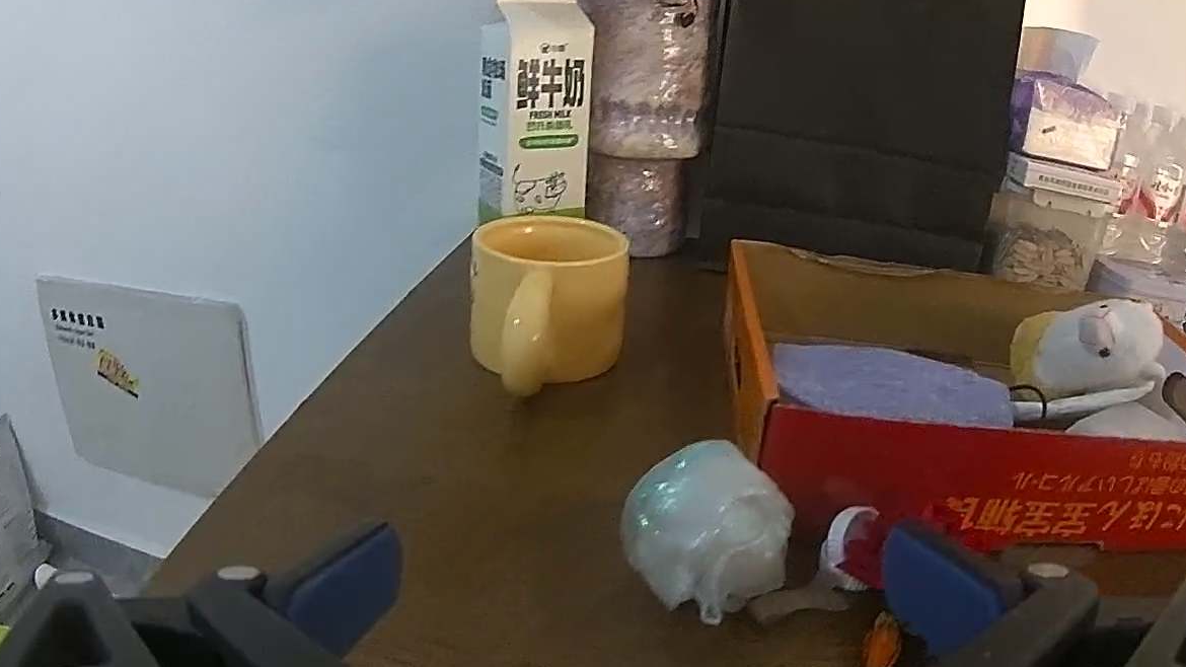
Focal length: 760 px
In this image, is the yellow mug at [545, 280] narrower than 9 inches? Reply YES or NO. YES
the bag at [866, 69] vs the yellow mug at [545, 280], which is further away bag
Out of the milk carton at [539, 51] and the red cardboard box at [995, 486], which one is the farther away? milk carton
